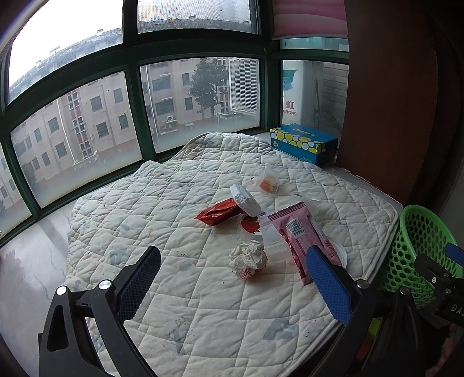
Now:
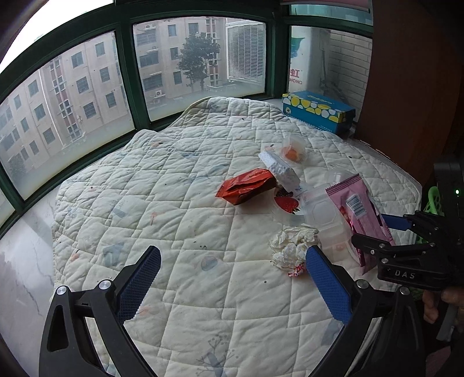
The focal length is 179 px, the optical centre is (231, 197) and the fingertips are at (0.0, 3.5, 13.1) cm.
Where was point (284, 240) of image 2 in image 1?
[238, 252]
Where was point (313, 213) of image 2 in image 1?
[266, 233]
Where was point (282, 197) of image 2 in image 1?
[247, 221]
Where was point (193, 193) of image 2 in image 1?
[182, 216]
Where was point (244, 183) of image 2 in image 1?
[217, 209]
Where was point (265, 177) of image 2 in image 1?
[233, 205]
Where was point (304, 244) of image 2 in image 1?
[248, 254]
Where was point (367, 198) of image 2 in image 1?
[308, 222]
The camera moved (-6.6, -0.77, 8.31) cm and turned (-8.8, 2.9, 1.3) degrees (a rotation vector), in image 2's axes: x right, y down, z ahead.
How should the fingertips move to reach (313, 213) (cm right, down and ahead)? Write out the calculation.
In image 1: (266, 233)
Lens distortion: too large to triangulate
Estimated depth ~ 22.2 cm
Right of the camera ~ 11.0 cm
Down from the camera ~ 2.1 cm
Offset = (right, down, depth) - fingertips = (11.0, 2.1, 22.2) - (0.0, 3.5, 13.1) = (11.0, -1.4, 9.1) cm
Between the fingers? no
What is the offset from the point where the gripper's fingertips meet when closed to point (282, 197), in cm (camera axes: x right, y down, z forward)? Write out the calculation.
In image 1: (247, 221)
Lens distortion: small
Corrected for the turn = (247, 221) rotated by (8.8, -2.9, -1.3) degrees = (238, 193)
Disparity in x = 238 - 282 = -44 px
Pixels from centre = 238 - 231 = 7 px
Depth = (focal length * move right - pixels from centre * move ahead) / disparity = (179 * (-6.6) - 7 * 8.31) / (-44) = (-1181.4 - 58.17) / (-44) = -1239.57 / (-44) = 28.2 cm
Right of the camera ~ 8.2 cm
Down from the camera ~ -0.1 cm
Offset = (right, down, depth) - fingertips = (8.2, -0.1, 28.2) - (0.0, 3.5, 13.1) = (8.2, -3.6, 15.1) cm
Between the fingers? no
